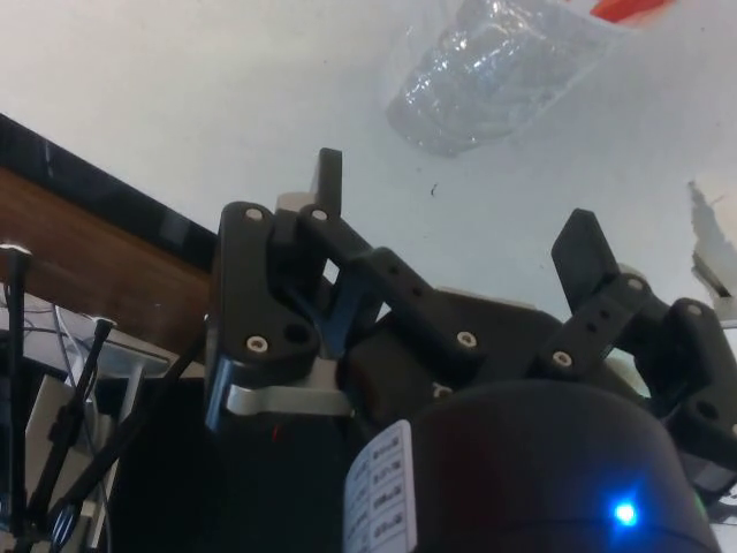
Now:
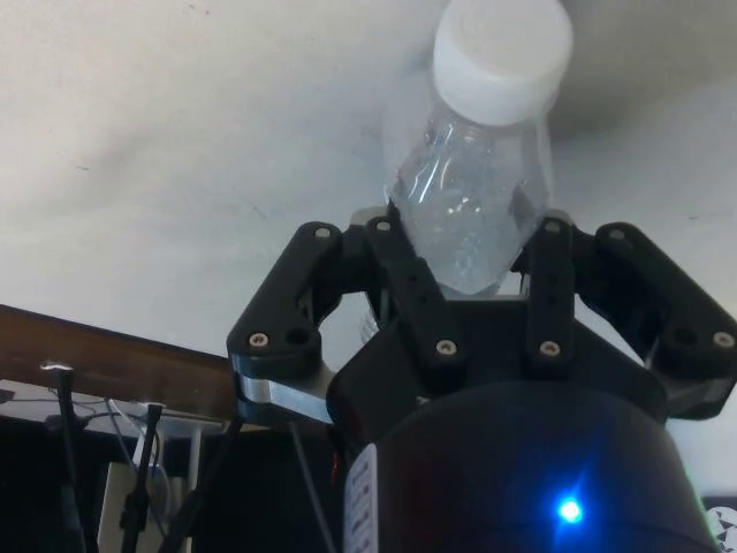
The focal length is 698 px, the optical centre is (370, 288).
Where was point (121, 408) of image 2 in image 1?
[66, 324]
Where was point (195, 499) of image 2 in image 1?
[138, 416]
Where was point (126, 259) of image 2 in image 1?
[162, 46]
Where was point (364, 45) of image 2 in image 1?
out of view
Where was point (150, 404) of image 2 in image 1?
[100, 320]
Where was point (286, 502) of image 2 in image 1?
[220, 454]
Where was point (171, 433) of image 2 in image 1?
[106, 370]
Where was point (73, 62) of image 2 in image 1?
out of view
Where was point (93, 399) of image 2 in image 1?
[42, 305]
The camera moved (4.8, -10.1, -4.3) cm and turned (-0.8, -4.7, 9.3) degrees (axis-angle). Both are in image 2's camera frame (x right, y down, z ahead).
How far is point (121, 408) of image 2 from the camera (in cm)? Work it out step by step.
In image 1: (66, 324)
Lens distortion: small
Without the rotation = (66, 324) rotated by (0.8, 4.7, -9.3) degrees = (141, 356)
Disparity in y = 356 - 408 = -52 px
Pixels from centre = 356 - 288 = 68 px
Depth = (focal length * move down - pixels from centre * move ahead) / disparity = (698 * (-10.1) - 68 * (-4.3)) / (-52) = (-7049.8 - (-292.4)) / (-52) = -6757.4 / (-52) = 129.9 cm
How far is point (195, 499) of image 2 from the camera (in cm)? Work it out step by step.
In image 1: (138, 416)
Lens distortion: small
Without the rotation = (138, 416) rotated by (0.8, 4.7, -9.3) degrees = (222, 434)
Disparity in y = 434 - 499 = -65 px
Pixels from centre = 434 - 288 = 146 px
Depth = (focal length * move down - pixels from centre * move ahead) / disparity = (698 * (-10.1) - 146 * (-4.3)) / (-65) = (-7049.8 - (-627.8)) / (-65) = -6422 / (-65) = 98.8 cm
